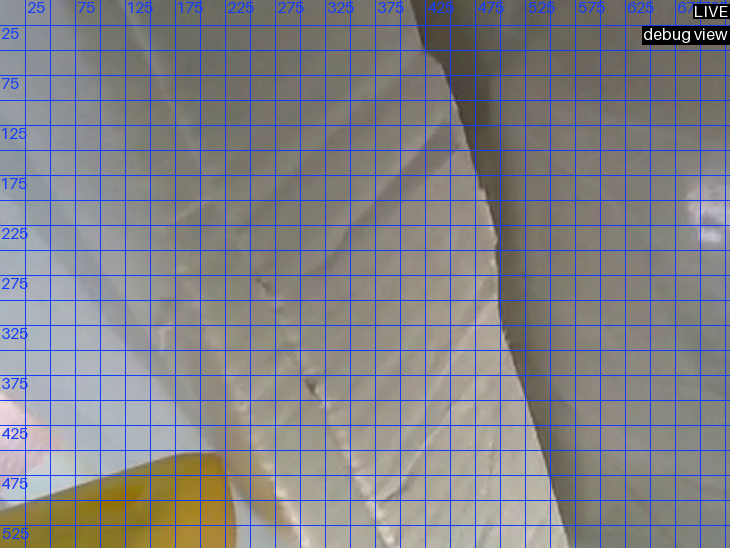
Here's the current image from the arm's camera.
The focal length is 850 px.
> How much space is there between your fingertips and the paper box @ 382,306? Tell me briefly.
About 0.027 metres straight-line.
